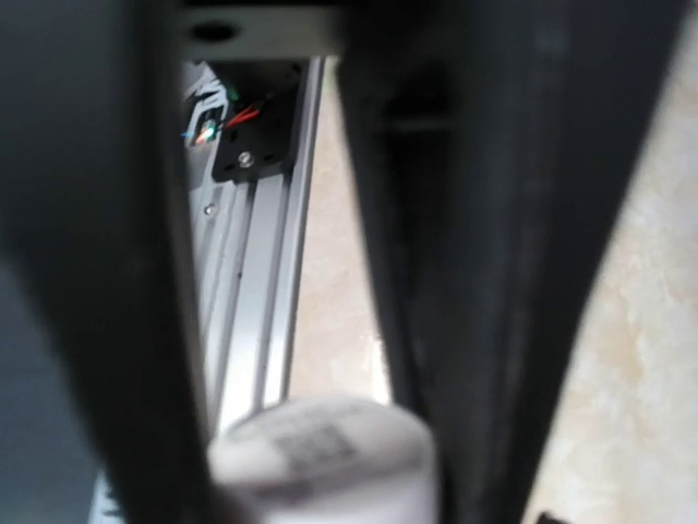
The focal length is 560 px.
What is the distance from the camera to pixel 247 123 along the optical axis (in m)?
0.447

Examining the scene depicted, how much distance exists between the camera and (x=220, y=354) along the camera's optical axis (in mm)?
348

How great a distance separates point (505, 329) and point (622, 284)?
10.31 inches

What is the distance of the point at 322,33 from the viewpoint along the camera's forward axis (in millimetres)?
83

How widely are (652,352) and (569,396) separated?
47mm

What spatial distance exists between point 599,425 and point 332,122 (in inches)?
11.32

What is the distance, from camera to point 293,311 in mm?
346

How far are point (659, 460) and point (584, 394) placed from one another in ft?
0.154

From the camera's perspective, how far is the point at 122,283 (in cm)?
3.5

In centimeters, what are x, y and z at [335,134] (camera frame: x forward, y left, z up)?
(41.2, 0.6, 9.6)

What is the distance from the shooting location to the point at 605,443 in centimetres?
23.7

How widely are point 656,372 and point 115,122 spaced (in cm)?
27.4

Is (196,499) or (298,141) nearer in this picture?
(196,499)

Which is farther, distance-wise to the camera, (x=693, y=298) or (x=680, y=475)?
(x=693, y=298)

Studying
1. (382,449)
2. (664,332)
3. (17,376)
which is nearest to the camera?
(382,449)

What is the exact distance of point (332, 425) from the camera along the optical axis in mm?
63

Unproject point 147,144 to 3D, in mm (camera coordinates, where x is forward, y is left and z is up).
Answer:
(33, 12, 7)

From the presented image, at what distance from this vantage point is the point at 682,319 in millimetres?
250

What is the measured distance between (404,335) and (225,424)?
273 millimetres

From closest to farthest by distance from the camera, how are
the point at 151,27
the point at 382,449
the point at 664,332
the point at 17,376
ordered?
the point at 151,27
the point at 382,449
the point at 664,332
the point at 17,376

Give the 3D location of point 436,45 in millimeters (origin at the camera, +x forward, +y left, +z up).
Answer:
(52, -9, 21)

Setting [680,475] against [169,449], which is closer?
[169,449]

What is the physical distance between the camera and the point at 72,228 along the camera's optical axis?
3.3 centimetres
